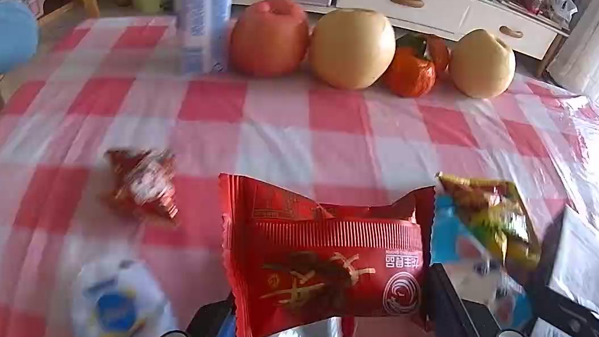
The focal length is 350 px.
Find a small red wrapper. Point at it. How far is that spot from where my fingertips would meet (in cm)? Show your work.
Where the fingertips would meet: at (346, 274), depth ≈ 13.1 cm
Small red wrapper: at (302, 260), depth ≈ 10.6 cm
Ahead = object depth - fingertip depth = 10.6 - 13.1 = -2.5 cm
Right of the fingertips ≈ -1.4 cm
Down from the fingertips ≈ -1.1 cm
Total distance = √(ahead² + right² + down²) = √((-2.5)² + (-1.4)² + (-1.1)²) = 3.1 cm
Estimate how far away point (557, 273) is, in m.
0.198
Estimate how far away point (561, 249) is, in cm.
21.3
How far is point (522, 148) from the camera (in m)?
0.350
